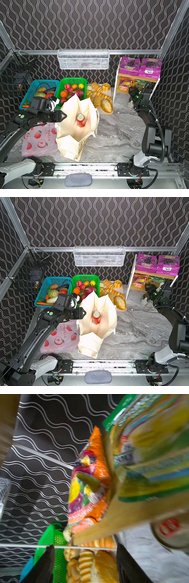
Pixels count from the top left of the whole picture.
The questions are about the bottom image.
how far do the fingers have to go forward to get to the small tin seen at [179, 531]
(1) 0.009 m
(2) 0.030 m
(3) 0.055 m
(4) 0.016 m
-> 2
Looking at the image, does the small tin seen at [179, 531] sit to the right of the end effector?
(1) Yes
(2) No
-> 1
